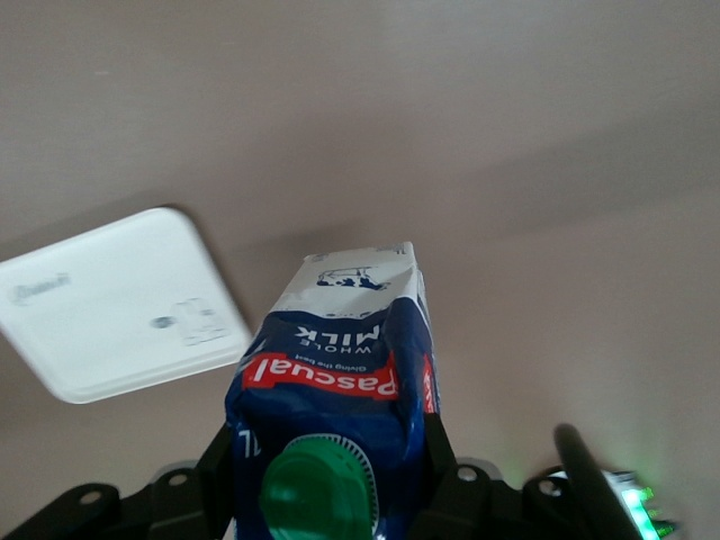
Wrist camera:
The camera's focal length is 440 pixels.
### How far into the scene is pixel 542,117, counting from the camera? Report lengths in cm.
It's about 43.4 centimetres away.

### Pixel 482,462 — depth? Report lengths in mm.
I'd estimate 636 millimetres.

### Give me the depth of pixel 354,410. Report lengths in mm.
Pixel 354,410 sits about 125 millimetres away.

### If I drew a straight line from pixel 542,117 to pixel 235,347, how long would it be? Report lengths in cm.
Estimated: 44.6 centimetres.

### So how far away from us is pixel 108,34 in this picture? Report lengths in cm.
Estimated at 42.1 centimetres.

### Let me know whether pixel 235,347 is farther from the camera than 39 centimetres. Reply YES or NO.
YES

